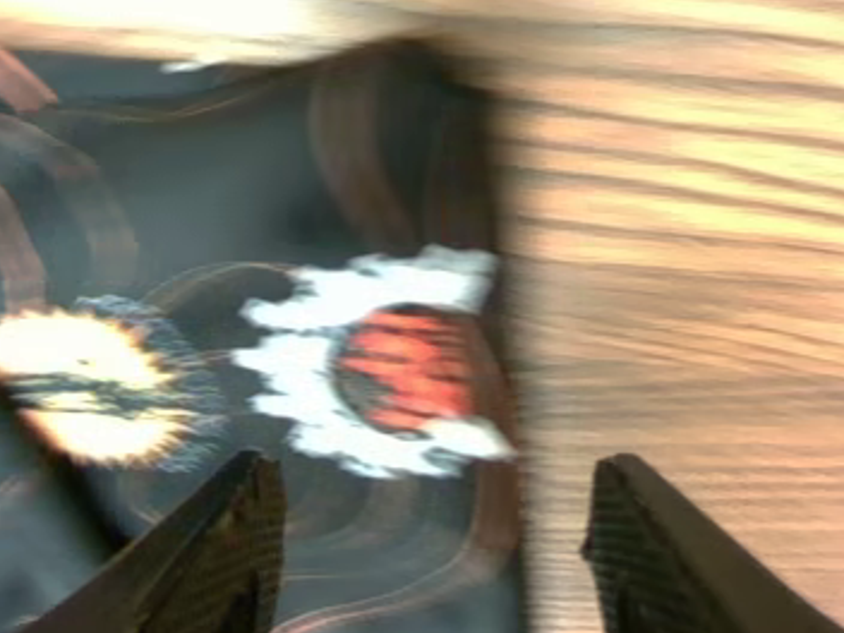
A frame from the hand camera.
Before grasping the dark garment at (209, 236), what lateral and vertical alignment move is needed in cm? Use signs: + is right and up. -3.7, 1.4
How much farther forward along the tool axis is the dark garment at (209, 236) than the fingertips in cm? 4.2
